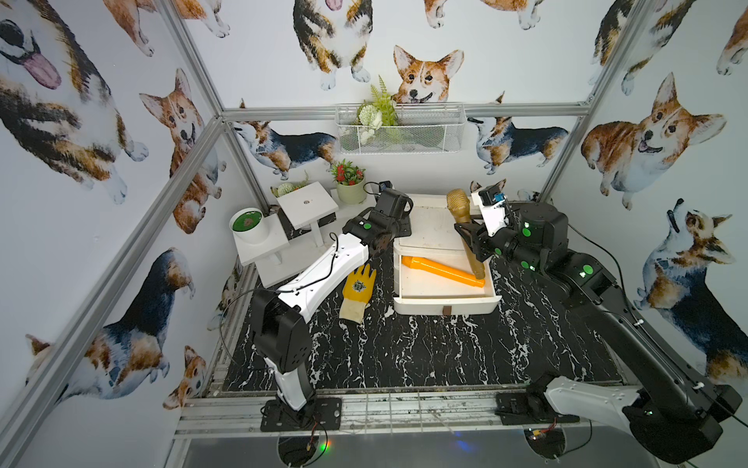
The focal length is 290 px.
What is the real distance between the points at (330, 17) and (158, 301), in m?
0.832
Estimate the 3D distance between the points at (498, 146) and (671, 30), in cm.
50.2
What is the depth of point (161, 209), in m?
0.659
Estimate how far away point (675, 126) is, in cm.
69.9
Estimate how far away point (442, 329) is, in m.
0.901
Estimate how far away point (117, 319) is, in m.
0.584
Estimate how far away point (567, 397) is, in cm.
59.6
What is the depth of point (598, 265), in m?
0.458
